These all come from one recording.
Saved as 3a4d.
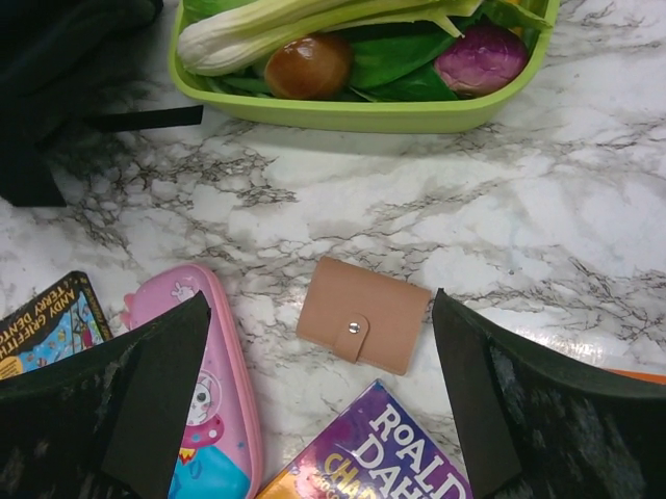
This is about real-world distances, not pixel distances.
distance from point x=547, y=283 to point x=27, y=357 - 522 millimeters.
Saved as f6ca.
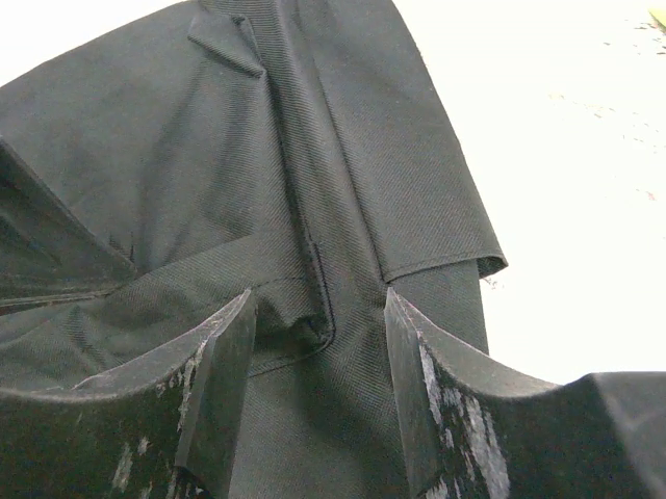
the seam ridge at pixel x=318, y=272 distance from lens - 179 millimeters.
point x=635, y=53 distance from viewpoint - 212 millimeters.
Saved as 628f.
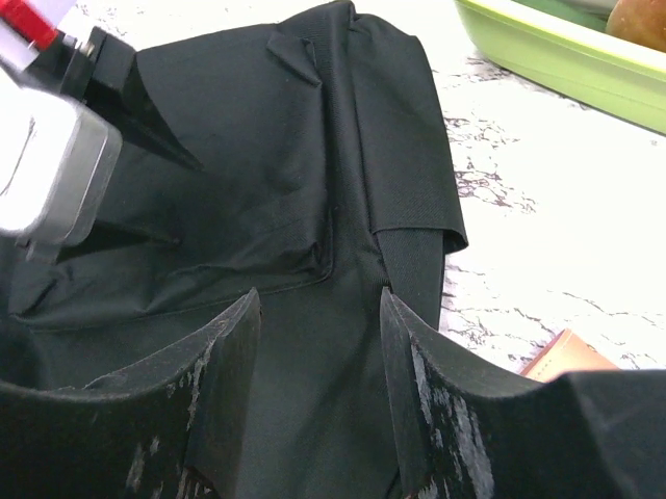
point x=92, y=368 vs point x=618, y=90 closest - Point x=618, y=90.
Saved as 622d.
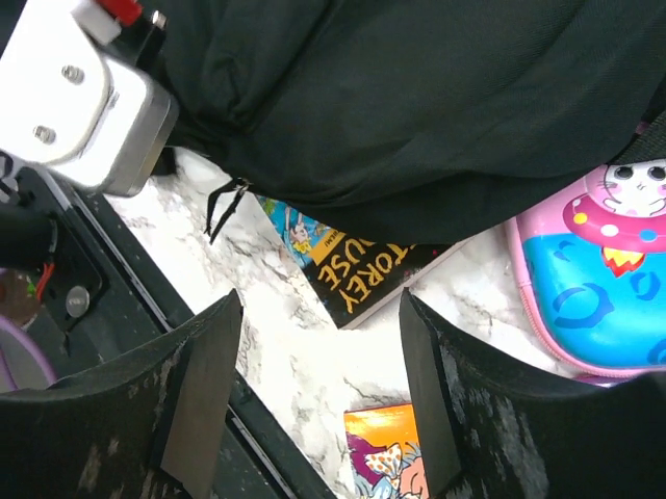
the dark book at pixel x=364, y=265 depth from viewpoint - 269 millimeters.
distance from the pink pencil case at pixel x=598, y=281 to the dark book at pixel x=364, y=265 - 131 millimeters.
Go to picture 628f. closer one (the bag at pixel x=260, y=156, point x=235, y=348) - Point x=235, y=348.
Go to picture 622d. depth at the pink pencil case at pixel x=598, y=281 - 203 millimeters.
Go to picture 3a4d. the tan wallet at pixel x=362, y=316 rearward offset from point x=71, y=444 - 279 millimeters.
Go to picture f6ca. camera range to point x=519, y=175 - 219 millimeters.
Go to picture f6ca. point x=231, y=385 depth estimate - 113 millimeters.
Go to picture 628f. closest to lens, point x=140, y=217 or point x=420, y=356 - Point x=420, y=356.
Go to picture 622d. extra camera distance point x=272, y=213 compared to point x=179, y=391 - 212 millimeters.
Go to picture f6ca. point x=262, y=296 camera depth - 170 millimeters.
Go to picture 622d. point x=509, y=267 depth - 257 millimeters.
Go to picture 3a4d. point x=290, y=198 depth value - 422 millimeters.
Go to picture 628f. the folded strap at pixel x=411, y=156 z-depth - 260 millimeters.
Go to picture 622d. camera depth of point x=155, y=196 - 380 millimeters.
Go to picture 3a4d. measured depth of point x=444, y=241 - 372 millimeters.
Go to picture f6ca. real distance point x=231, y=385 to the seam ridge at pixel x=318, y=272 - 75 millimeters.
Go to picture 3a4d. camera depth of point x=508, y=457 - 94 millimeters.
